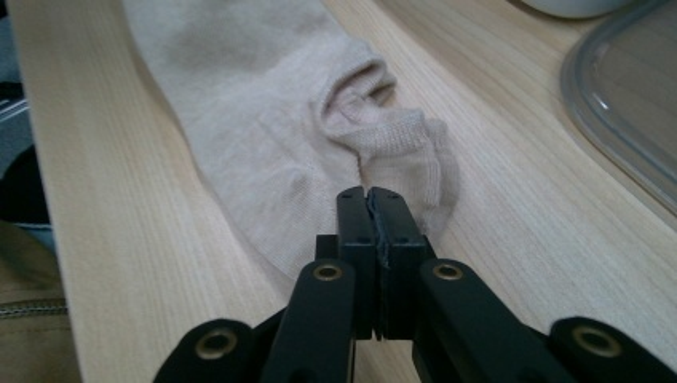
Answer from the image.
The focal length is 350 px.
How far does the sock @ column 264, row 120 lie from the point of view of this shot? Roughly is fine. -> Maybe 14 centimetres.
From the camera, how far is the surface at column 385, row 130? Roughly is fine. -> I'd estimate 12 centimetres.
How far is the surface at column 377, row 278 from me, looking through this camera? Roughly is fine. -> The depth is 7 centimetres.
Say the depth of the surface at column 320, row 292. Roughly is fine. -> About 6 centimetres.
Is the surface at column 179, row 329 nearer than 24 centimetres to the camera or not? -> yes
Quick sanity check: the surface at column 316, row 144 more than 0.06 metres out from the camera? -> yes
